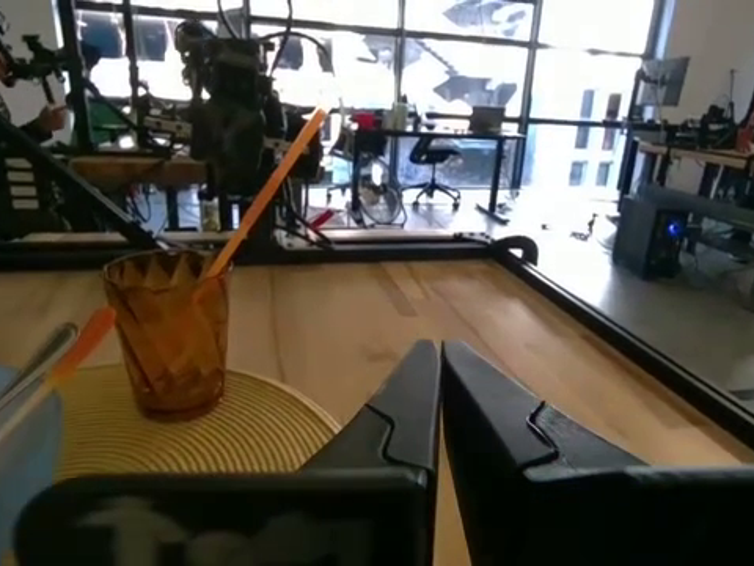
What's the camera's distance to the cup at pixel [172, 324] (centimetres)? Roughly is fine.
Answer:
The depth is 34 centimetres.
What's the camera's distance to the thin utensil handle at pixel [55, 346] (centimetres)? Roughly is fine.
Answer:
The depth is 30 centimetres.
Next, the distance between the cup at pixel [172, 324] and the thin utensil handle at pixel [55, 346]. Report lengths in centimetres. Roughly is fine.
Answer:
Estimated: 7 centimetres.
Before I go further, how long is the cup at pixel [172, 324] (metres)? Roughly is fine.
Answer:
Probably 0.13 metres.
